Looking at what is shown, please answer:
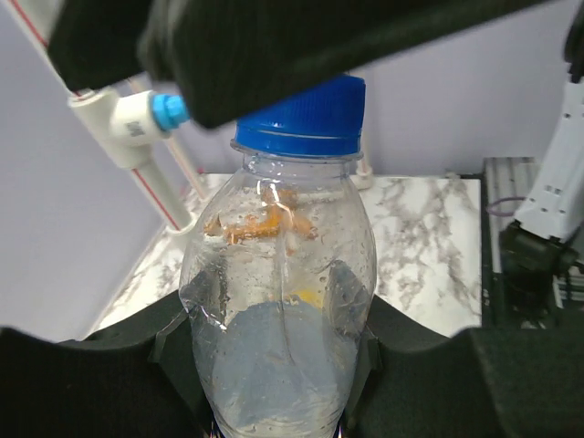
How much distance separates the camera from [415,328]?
3.07 inches

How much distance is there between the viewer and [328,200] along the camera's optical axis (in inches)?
3.19

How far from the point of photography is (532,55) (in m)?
0.60

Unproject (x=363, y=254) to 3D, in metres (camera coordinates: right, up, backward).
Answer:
(0.017, -0.008, -0.088)

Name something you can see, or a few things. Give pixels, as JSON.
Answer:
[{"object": "clear bottle", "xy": [278, 274]}]

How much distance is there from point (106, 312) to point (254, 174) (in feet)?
2.62

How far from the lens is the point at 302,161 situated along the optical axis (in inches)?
3.05

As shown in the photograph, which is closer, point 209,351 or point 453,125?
point 209,351

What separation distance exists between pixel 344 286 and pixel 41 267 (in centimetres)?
73.3

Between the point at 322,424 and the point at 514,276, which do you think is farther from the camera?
the point at 514,276

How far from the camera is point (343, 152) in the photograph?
0.08 meters

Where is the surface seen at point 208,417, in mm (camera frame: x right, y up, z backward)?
(-23, -52, -95)

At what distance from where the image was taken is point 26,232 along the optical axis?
2.014 feet

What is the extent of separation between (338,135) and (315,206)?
0.02 m

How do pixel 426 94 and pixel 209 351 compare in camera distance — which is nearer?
pixel 209 351

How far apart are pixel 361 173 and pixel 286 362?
73.0 centimetres

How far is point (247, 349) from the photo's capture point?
0.08 m

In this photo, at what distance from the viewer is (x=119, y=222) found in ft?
2.61
